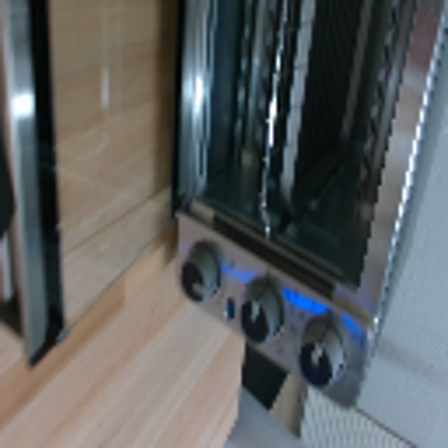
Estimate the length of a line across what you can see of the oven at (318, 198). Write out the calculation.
True size ≈ 20.4 cm
Endpoints: (172, 192), (403, 203)
Apparent size = √((403 - 172)² + (203 - 192)²) = 231 px
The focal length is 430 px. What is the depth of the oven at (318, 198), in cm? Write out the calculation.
Depth = focal length × true size / apparent size = 430 × 20.4 / 231 = 38.0 cm
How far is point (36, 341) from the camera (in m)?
0.265
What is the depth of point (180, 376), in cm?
55.0
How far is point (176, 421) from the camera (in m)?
0.575
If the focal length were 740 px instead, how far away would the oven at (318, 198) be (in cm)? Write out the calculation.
Depth = focal length × true size / apparent size = 740 × 20.4 / 231 = 65.4 cm
